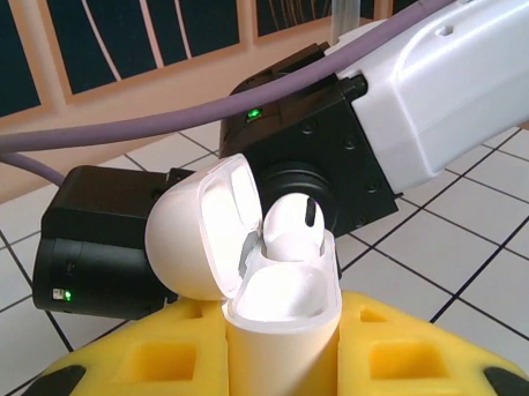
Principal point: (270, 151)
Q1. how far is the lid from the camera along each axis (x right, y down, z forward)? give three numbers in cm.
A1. (-1.1, 1.1, 7.4)

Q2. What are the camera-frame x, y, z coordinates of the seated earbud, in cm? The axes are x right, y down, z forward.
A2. (0.5, 1.6, 10.6)

